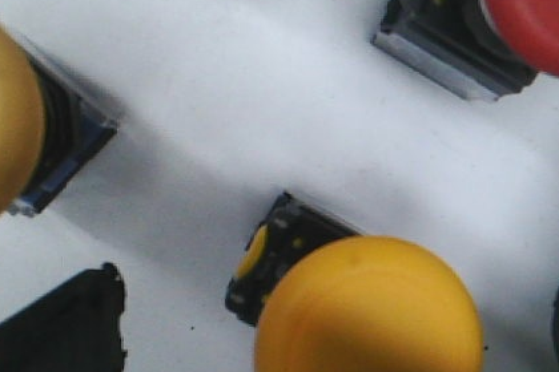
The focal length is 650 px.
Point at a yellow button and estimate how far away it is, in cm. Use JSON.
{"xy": [369, 344], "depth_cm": 10.6}
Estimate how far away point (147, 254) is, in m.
0.172
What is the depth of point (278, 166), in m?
0.177
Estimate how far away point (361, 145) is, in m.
0.182
